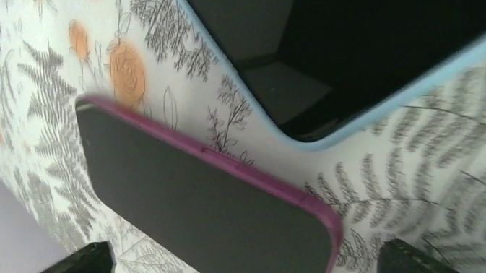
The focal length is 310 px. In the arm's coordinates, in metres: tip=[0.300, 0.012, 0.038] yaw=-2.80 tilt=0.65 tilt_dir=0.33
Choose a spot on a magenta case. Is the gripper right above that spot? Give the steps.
Magenta case: pixel (206, 218)
Where the gripper would land: (281, 221)
Offset right in the picture ≈ -0.037 m
Offset up in the picture ≈ -0.014 m
Picture right, in the arm's axes = (cos(yaw), sin(yaw)) = (cos(-2.80), sin(-2.80)) = (-0.942, -0.335)
Picture up, in the arm's axes = (-sin(yaw), cos(yaw)) = (0.335, -0.942)
Move = offset right × picture right + offset up × picture up = -0.037 × (-0.942, -0.335) + (-0.014) × (0.335, -0.942) = (0.030, 0.026) m
Target = tip + move = (0.300, 0.012) + (0.030, 0.026) = (0.330, 0.038) m
Length of the move = √(0.030² + 0.026²) = 0.040 m
Lined up (within 0.02 m)? 0.040 ≥ 0.02, so no
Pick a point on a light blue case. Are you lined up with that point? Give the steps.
Light blue case: pixel (365, 37)
Where the gripper would land: (281, 221)
Offset right in the picture ≈ 0.022 m
Offset up in the picture ≈ 0.063 m
Picture right, in the arm's axes = (cos(yaw), sin(yaw)) = (cos(-2.80), sin(-2.80)) = (-0.942, -0.335)
Picture up, in the arm's axes = (-sin(yaw), cos(yaw)) = (0.335, -0.942)
Move = offset right × picture right + offset up × picture up = 0.022 × (-0.942, -0.335) + 0.063 × (0.335, -0.942) = (0.000, -0.067) m
Target = tip + move = (0.300, 0.012) + (0.000, -0.067) = (0.300, -0.055) m
Length of the move = √(0.000² + (-0.067)²) = 0.067 m
Lined up (within 0.02 m)? 0.067 ≥ 0.02, so no
